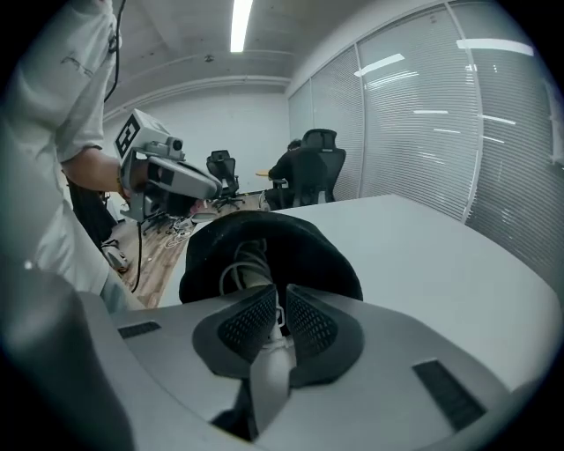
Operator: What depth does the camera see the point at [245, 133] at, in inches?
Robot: 101.7
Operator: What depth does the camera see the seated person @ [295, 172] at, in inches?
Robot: 41.6
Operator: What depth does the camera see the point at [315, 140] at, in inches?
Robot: 36.2
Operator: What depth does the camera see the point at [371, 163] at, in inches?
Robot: 45.5
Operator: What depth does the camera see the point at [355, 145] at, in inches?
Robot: 50.0
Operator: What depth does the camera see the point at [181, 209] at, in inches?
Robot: 6.7
